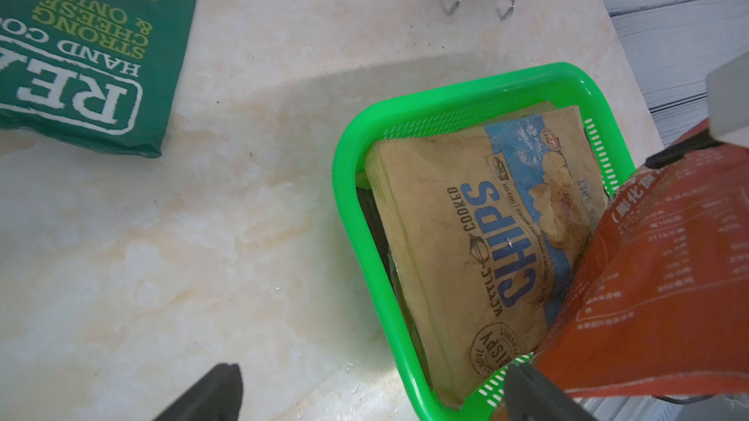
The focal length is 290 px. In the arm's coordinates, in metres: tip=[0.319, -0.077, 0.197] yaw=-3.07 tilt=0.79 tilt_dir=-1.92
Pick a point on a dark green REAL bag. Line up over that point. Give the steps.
Dark green REAL bag: at (69, 16)
Going straight down, the gripper lands at: (288, 314)
Gap right in the picture ≈ -0.185 m
Gap up in the picture ≈ 0.222 m
Picture right, in the arm's axes = (cos(yaw), sin(yaw)) = (cos(-3.07), sin(-3.07)) = (-0.997, -0.072)
Picture up, in the arm's axes = (-sin(yaw), cos(yaw)) = (0.072, -0.997)
Move = gap right × picture right + gap up × picture up = -0.185 × (-0.997, -0.072) + 0.222 × (0.072, -0.997) = (0.200, -0.208) m
Goal = tip + move = (0.319, -0.077) + (0.200, -0.208) = (0.519, -0.285) m
Distance to move = √(0.200² + (-0.208)²) = 0.289 m
Lined up before the move (within 0.02 m)? 0.289 ≥ 0.02, so no
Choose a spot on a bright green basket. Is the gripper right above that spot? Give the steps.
Bright green basket: at (449, 108)
Going straight down, the gripper lands at: (288, 314)
Gap right in the picture ≈ 0.121 m
Gap up in the picture ≈ 0.169 m
Picture right, in the arm's axes = (cos(yaw), sin(yaw)) = (cos(-3.07), sin(-3.07)) = (-0.997, -0.072)
Picture up, in the arm's axes = (-sin(yaw), cos(yaw)) = (0.072, -0.997)
Move = gap right × picture right + gap up × picture up = 0.121 × (-0.997, -0.072) + 0.169 × (0.072, -0.997) = (-0.108, -0.177) m
Goal = tip + move = (0.319, -0.077) + (-0.108, -0.177) = (0.211, -0.254) m
Distance to move = √((-0.108)² + (-0.177)²) = 0.207 m
Lined up (within 0.02 m)? 0.207 ≥ 0.02, so no
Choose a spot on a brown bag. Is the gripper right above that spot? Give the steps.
Brown bag: at (492, 199)
Going straight down, the gripper lands at: (288, 314)
Gap right in the picture ≈ 0.165 m
Gap up in the picture ≈ 0.094 m
Picture right, in the arm's axes = (cos(yaw), sin(yaw)) = (cos(-3.07), sin(-3.07)) = (-0.997, -0.072)
Picture up, in the arm's axes = (-sin(yaw), cos(yaw)) = (0.072, -0.997)
Move = gap right × picture right + gap up × picture up = 0.165 × (-0.997, -0.072) + 0.094 × (0.072, -0.997) = (-0.158, -0.106) m
Goal = tip + move = (0.319, -0.077) + (-0.158, -0.106) = (0.161, -0.183) m
Distance to move = √((-0.158)² + (-0.106)²) = 0.190 m
Lined up (within 0.02 m)? 0.190 ≥ 0.02, so no
